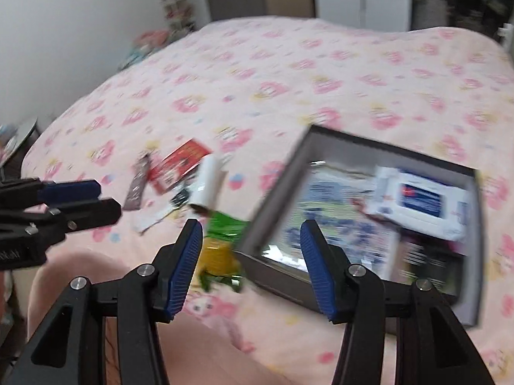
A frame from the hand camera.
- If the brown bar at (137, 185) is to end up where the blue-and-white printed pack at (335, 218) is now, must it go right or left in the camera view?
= right
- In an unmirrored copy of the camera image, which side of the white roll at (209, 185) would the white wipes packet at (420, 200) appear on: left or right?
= right
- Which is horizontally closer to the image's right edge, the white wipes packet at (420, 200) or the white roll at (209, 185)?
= the white wipes packet
